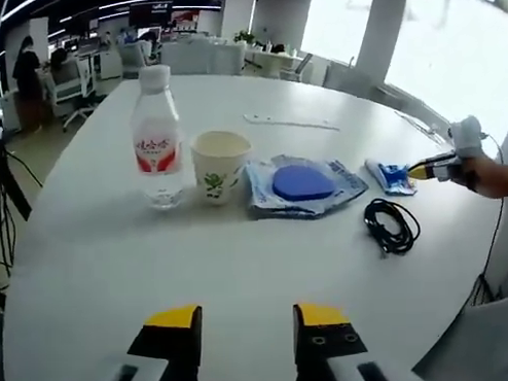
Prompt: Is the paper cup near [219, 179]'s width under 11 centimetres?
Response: yes

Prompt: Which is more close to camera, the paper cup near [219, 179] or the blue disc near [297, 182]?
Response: the paper cup

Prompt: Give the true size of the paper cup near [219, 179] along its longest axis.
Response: 9.6 centimetres

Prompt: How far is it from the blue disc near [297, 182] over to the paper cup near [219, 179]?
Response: 13.5 centimetres

